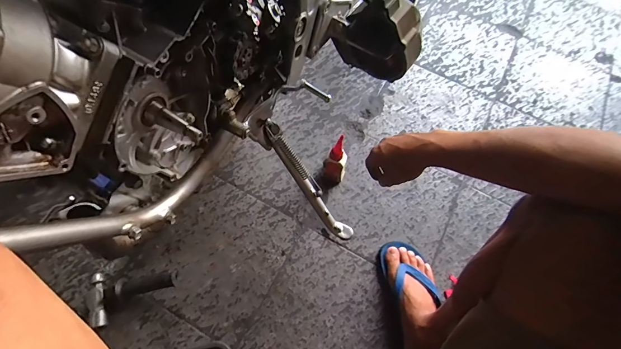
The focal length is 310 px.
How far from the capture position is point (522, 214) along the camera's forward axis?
35.5cm

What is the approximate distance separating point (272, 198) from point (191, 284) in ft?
0.845

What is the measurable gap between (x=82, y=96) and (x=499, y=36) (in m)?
1.116

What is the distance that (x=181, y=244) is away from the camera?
0.709 meters

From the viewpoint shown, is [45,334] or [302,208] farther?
[302,208]

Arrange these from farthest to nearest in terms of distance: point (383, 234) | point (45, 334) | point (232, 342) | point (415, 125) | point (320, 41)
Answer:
point (415, 125)
point (383, 234)
point (232, 342)
point (320, 41)
point (45, 334)

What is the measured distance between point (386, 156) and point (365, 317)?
382 millimetres

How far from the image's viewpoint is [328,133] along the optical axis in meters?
0.836

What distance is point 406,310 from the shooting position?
60.9 centimetres

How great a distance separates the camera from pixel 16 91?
0.711 ft

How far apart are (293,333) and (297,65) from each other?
0.523 metres

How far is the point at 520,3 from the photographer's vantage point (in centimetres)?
106.9

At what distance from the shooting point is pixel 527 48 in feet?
3.229

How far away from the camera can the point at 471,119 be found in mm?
860

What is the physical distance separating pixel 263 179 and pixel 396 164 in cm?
39.4

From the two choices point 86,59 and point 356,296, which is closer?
point 86,59

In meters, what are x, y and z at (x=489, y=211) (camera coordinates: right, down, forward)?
(0.435, 0.089, 0.761)

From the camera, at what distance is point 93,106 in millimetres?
278

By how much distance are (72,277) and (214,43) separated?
2.026ft

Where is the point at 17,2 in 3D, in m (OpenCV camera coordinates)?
(-0.199, -0.117, 0.213)

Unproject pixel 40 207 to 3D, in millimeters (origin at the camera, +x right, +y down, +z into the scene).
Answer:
(-615, 74, 715)

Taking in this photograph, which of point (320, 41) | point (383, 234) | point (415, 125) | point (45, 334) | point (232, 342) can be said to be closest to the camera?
point (45, 334)

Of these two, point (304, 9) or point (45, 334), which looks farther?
point (304, 9)
